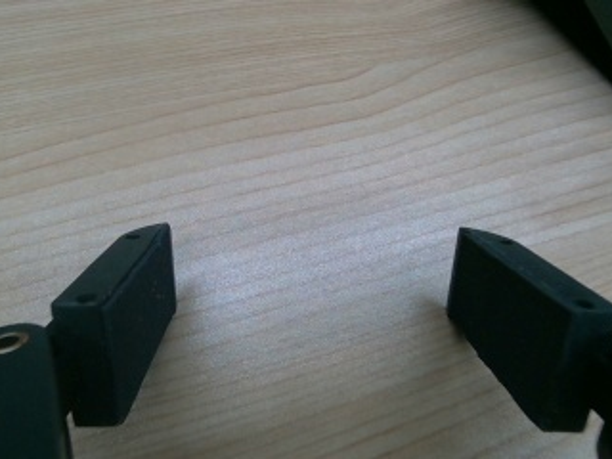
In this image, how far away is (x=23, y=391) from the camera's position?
0.05 meters

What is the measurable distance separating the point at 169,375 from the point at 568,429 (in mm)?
83

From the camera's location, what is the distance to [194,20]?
16.2 cm

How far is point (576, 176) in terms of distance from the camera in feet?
0.46

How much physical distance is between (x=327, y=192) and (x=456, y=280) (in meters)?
0.05

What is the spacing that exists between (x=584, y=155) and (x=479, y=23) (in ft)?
0.23

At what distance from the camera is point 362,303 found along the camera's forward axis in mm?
114

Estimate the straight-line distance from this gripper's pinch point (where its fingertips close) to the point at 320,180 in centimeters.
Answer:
2.9

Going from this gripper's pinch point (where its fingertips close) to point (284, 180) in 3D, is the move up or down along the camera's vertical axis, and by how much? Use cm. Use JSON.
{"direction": "up", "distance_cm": 2.3}

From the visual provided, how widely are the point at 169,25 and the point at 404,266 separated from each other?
0.13 meters

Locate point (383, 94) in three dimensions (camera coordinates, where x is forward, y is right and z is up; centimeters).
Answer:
(15.1, 2.7, 4.8)

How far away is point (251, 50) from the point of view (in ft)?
0.51

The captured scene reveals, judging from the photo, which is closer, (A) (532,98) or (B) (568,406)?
(B) (568,406)

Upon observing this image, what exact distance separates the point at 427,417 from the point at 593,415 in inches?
1.30

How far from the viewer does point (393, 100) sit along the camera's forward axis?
0.492 ft

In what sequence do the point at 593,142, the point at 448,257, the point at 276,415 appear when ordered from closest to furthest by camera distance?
1. the point at 276,415
2. the point at 448,257
3. the point at 593,142

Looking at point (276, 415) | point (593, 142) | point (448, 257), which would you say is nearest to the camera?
point (276, 415)

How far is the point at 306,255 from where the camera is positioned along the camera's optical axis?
0.391 feet

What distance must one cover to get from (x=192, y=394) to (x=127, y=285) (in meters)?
0.04

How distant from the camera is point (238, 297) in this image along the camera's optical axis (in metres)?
0.11

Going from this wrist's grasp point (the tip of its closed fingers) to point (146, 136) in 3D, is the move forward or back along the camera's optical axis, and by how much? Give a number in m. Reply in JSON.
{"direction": "forward", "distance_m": 0.020}

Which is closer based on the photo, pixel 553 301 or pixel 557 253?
pixel 553 301

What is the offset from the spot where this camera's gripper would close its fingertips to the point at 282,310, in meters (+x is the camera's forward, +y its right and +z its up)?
(-0.003, -0.007, -0.014)

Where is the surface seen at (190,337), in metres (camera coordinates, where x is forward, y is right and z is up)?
(0.105, -0.030, -0.028)

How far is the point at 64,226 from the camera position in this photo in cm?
11.6

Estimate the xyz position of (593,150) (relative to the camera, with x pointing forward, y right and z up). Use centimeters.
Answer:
(14.6, 9.6, 2.7)

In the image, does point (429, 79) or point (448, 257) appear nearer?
point (448, 257)
